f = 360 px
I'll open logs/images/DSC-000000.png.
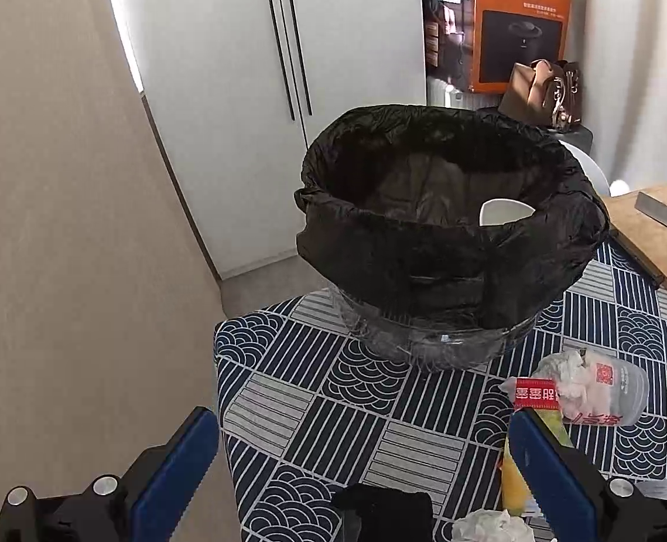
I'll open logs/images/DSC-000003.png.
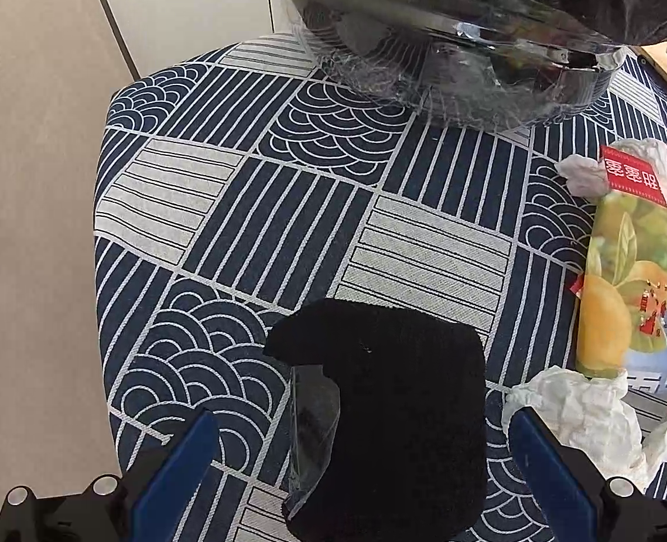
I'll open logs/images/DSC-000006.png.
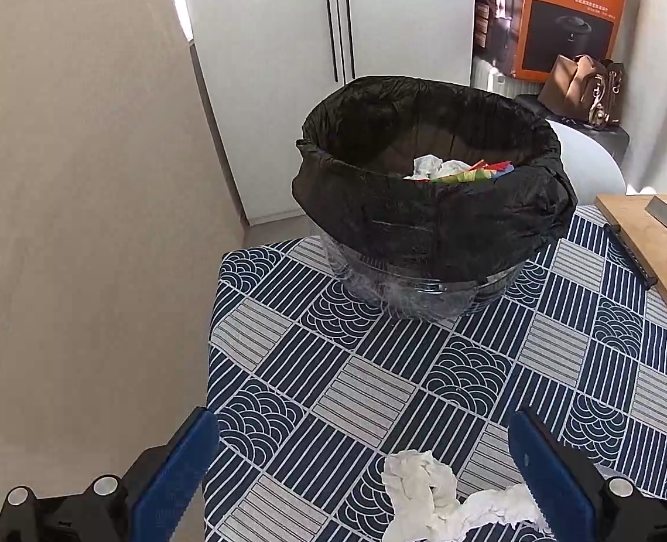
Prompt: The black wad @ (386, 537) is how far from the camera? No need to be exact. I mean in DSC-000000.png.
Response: 19 cm

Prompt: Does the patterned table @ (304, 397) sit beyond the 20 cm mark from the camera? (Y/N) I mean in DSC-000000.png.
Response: Y

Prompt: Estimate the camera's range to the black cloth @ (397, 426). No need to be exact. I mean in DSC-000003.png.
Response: 9 cm

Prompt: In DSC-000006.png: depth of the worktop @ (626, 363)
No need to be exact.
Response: 30 cm

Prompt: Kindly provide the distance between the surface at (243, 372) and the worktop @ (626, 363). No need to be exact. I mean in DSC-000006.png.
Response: 43 cm

